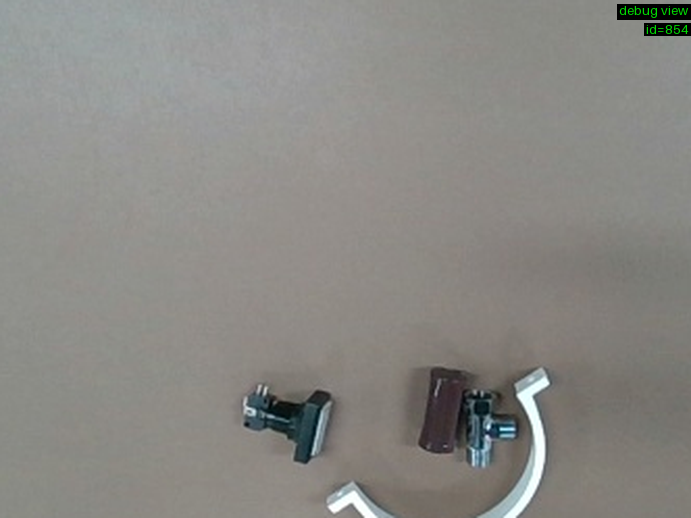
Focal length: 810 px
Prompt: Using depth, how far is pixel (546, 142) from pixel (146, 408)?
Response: 36.8 cm

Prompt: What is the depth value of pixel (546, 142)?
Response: 58.8 cm

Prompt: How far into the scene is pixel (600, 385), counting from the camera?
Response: 61.3 cm

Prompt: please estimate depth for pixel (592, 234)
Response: 59.6 cm

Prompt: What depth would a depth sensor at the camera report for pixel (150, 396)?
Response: 63.6 cm

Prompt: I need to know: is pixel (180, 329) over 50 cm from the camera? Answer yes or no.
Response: Yes

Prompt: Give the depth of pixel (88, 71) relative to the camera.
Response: 60.0 cm

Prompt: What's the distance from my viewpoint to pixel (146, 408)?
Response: 63.8 cm

